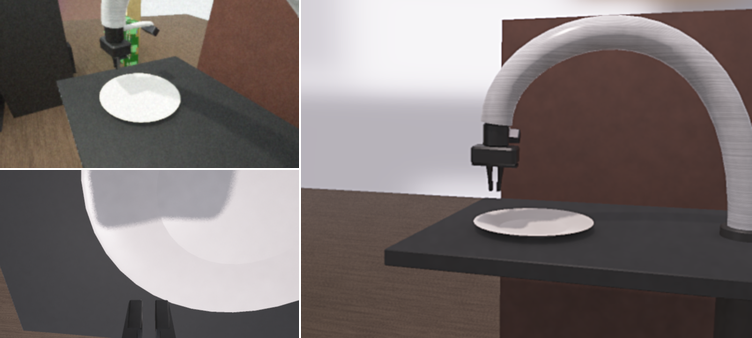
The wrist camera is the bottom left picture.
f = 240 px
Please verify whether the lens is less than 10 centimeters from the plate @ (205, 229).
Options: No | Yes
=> No
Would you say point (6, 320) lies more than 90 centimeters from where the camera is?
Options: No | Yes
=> Yes
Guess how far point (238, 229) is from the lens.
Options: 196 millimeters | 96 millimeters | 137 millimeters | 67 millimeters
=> 196 millimeters
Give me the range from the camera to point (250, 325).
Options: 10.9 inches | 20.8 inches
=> 10.9 inches
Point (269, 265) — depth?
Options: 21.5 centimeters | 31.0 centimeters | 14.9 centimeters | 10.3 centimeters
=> 21.5 centimeters
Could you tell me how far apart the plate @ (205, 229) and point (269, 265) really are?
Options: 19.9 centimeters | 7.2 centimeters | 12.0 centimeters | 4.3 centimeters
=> 7.2 centimeters
